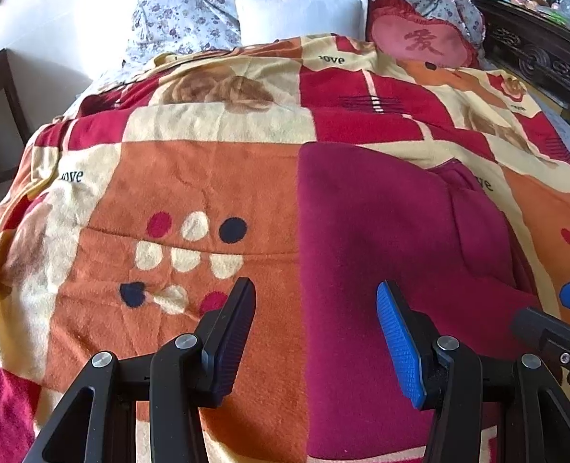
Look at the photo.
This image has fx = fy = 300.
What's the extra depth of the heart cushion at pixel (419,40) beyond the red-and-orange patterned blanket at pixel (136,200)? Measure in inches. About 16.0 inches further away.
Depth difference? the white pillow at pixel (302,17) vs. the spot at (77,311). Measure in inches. Roughly 17.8 inches.
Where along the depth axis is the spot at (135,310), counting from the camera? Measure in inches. It's about 9.1 inches away.
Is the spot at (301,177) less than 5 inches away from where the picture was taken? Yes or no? no
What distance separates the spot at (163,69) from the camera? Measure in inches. Somewhere near 19.2 inches.
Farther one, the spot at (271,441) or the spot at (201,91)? Looks like the spot at (201,91).
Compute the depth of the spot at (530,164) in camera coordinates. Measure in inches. 13.3 inches or so.
